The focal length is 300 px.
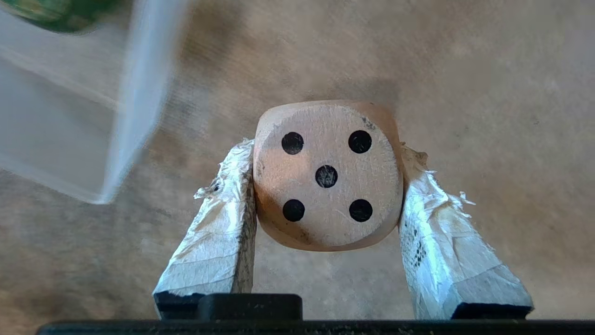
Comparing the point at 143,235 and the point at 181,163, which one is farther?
the point at 143,235

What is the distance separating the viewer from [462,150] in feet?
0.773

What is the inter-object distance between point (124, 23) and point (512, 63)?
0.267 metres

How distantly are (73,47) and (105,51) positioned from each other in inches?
0.95

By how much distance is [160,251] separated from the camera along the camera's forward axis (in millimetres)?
332

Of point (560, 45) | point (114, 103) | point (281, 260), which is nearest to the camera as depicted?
point (560, 45)

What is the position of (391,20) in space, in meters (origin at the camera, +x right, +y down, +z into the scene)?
(0.059, -0.097, 0.193)

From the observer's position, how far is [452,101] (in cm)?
21.7

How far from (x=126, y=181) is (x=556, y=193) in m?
0.380

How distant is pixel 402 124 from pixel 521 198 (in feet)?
0.416

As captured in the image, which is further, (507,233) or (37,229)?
(37,229)

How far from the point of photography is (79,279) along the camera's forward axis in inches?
14.78

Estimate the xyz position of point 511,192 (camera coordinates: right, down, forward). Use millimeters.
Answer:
(178, 18, 251)

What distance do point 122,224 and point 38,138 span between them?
0.109 metres

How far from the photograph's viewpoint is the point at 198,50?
0.703 feet

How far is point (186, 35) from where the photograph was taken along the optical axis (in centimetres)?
20.9

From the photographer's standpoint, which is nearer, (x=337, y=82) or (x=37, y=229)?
(x=337, y=82)

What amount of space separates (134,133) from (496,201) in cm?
31.5

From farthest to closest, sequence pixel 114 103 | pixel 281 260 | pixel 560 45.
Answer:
pixel 281 260, pixel 114 103, pixel 560 45

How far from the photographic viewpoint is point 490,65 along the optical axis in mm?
202

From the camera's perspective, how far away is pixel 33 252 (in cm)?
35.5

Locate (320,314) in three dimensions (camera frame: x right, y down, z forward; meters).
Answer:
(0.025, 0.173, 0.361)

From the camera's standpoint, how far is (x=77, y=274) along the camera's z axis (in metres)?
0.370
